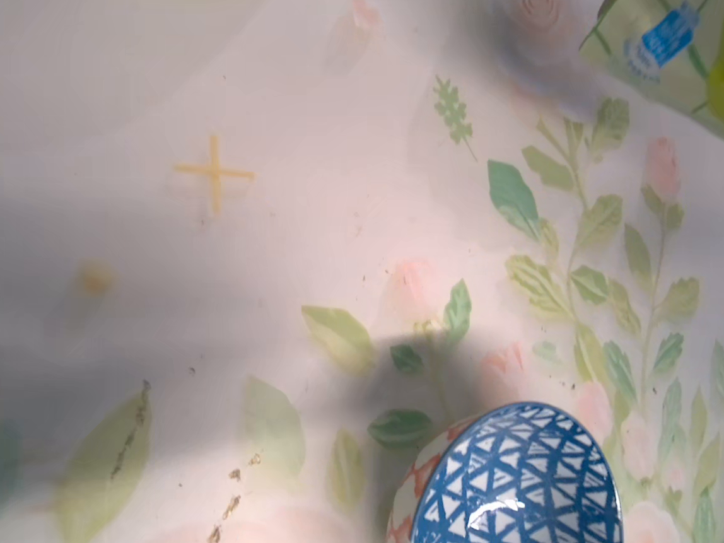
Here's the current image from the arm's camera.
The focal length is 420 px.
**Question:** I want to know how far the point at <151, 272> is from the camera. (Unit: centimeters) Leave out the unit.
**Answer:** 17.1

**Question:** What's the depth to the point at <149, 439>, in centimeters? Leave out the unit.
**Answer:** 16.1

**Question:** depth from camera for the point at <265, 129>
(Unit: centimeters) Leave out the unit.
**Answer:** 20.2

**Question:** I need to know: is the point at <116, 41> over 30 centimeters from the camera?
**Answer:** no

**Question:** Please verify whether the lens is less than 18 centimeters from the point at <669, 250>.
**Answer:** no

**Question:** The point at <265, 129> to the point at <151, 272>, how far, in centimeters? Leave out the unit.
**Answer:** 8.0

